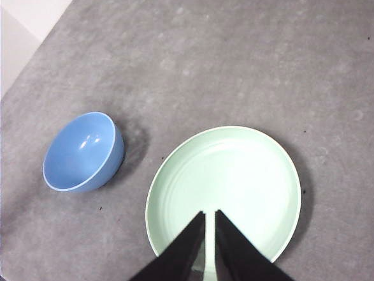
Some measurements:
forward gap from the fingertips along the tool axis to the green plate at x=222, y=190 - 23cm
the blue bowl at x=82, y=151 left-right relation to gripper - left
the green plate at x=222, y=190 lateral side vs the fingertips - right
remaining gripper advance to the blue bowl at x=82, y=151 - 36cm
